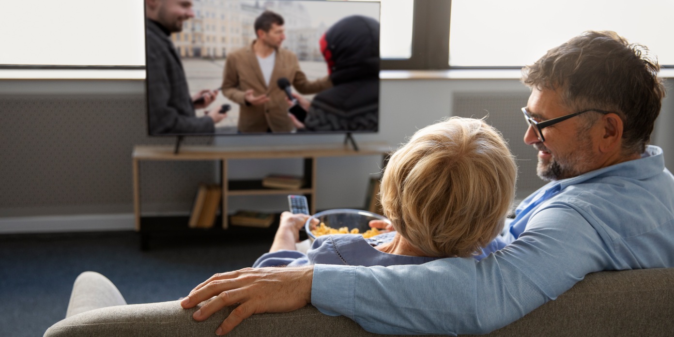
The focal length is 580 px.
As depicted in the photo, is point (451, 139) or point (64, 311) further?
point (64, 311)

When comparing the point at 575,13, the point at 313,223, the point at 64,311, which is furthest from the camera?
the point at 575,13

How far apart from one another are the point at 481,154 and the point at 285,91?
2392 millimetres

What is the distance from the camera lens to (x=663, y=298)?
1.02 m

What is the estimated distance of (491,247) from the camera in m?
1.32

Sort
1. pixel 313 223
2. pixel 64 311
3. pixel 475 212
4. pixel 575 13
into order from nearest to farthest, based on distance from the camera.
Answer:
pixel 475 212
pixel 313 223
pixel 64 311
pixel 575 13

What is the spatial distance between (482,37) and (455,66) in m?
0.27

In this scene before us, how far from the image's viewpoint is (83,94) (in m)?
3.35

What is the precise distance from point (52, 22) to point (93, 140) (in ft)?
2.33

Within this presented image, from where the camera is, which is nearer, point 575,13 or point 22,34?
point 22,34

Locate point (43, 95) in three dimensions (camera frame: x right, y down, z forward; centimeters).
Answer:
(-167, -41, 330)

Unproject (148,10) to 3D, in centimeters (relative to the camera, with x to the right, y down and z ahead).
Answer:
(-98, -83, 304)

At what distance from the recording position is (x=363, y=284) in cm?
95

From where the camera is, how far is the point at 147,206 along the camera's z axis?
3.61m

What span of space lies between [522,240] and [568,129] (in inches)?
18.9

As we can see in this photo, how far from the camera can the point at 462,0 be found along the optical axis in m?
4.00

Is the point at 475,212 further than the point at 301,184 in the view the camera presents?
No

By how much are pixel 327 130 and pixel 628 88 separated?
2.19 metres

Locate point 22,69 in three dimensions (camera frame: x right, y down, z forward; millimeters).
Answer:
(-1834, -577, 3387)

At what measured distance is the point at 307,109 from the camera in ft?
11.1

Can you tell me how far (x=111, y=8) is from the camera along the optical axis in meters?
3.41

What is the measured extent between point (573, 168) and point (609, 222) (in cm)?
29

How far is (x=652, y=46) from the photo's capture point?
428 cm
